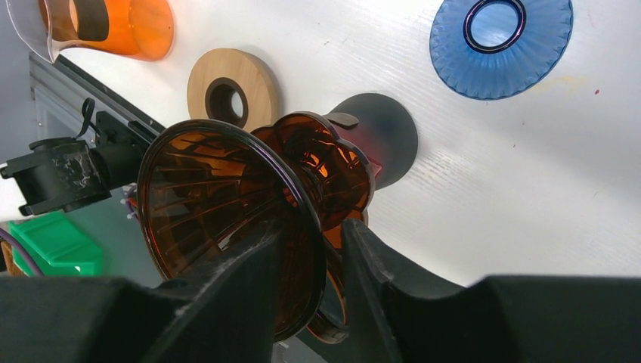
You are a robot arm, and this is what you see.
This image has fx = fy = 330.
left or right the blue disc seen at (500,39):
Right
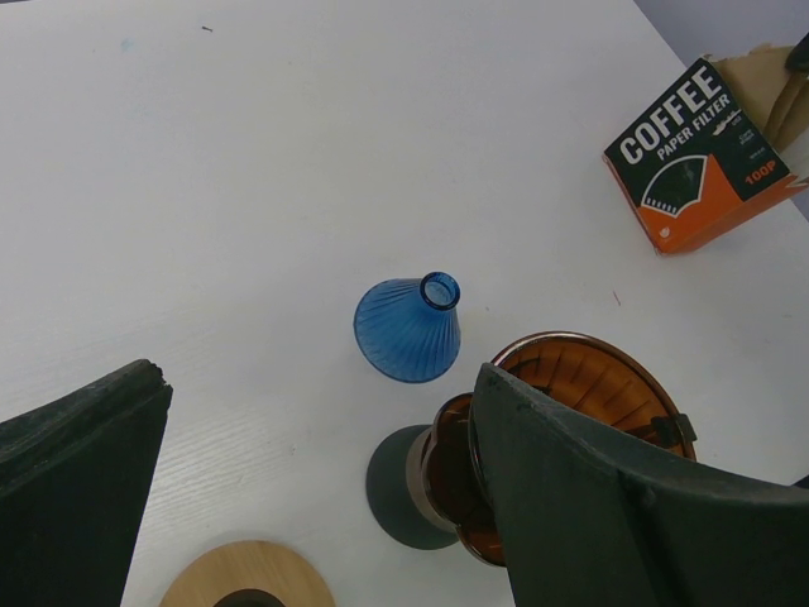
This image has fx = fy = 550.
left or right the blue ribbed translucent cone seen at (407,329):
Right
